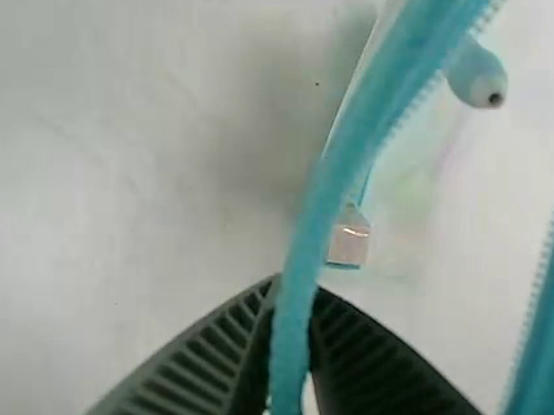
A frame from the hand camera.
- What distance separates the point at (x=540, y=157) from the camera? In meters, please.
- about 0.260 meters
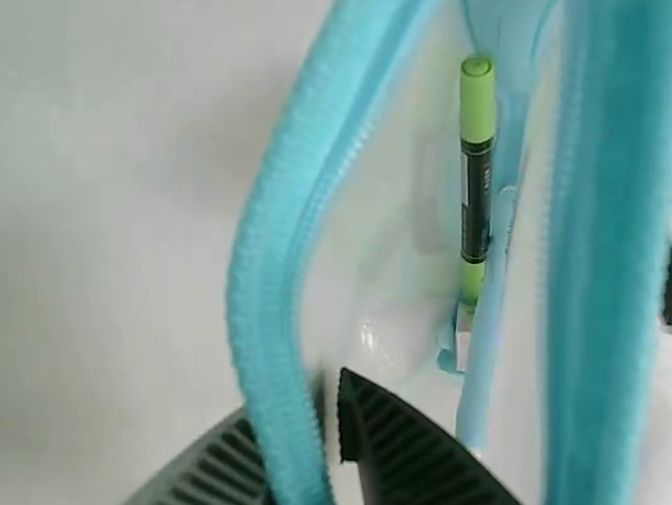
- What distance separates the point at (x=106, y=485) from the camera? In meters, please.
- about 0.291 meters
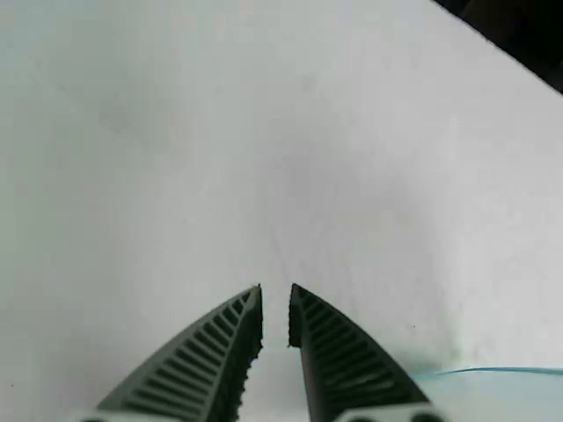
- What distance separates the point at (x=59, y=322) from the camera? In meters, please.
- about 0.315 meters
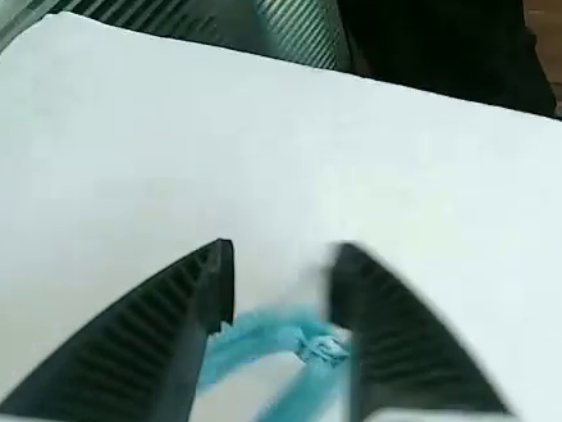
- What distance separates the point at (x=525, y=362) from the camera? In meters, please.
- about 0.338 meters
